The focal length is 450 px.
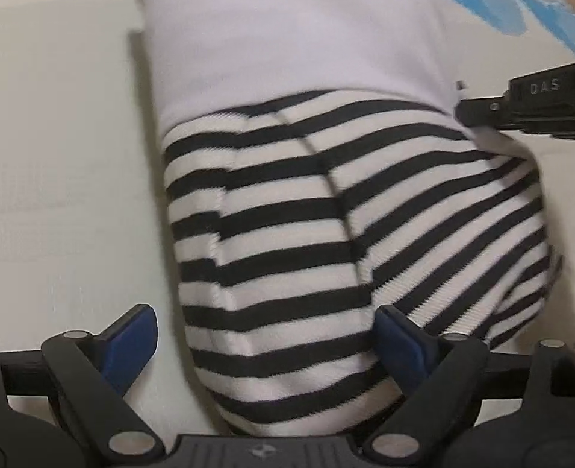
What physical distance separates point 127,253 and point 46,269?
3.9cm

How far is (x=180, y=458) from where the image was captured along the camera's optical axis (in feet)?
0.19

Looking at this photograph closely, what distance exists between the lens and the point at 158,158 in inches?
8.63

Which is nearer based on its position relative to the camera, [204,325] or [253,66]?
[204,325]

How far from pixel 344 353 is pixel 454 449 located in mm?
86

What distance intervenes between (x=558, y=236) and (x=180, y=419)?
0.34m

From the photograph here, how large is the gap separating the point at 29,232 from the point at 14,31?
131 mm

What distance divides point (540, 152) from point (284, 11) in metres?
0.34

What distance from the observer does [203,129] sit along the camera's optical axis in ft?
0.55

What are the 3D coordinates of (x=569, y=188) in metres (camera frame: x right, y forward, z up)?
(0.295, 0.400, 0.042)

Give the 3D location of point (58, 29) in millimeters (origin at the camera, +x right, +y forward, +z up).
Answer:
(-137, 224, 122)

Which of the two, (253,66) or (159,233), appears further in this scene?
(159,233)

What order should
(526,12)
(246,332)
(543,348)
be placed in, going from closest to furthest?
(543,348) < (246,332) < (526,12)

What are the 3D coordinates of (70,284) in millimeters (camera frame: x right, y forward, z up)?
(-94, 179, -23)

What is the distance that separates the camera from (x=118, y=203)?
0.20 m

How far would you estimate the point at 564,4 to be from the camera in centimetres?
77.2

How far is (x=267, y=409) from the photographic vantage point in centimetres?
14.3

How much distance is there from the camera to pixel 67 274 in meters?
0.18

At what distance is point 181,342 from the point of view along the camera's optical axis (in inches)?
7.34

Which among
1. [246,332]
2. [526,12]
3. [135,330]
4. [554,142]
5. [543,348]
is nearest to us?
[543,348]

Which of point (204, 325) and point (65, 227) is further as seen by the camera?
point (65, 227)

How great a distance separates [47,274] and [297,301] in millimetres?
112

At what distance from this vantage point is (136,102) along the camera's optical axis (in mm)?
227
